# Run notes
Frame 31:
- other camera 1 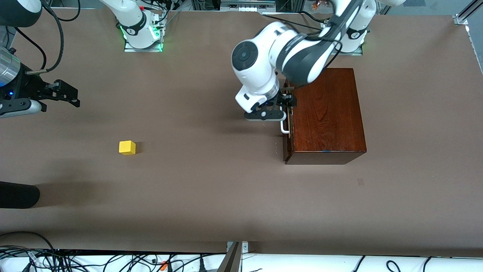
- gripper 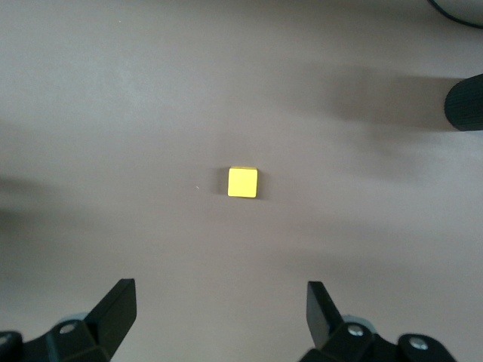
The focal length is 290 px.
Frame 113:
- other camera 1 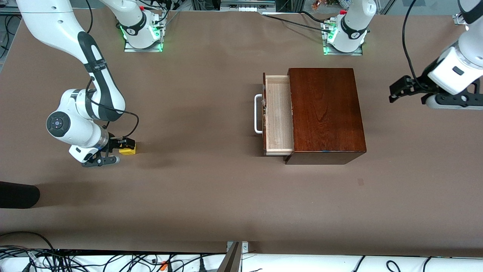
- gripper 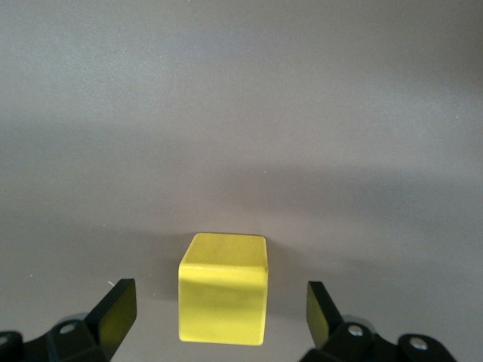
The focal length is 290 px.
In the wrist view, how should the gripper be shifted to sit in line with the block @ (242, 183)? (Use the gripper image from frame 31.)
That's 1.3 centimetres to the right and 1.6 centimetres up.

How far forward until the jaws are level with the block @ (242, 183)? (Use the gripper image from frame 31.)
35.4 centimetres ahead.

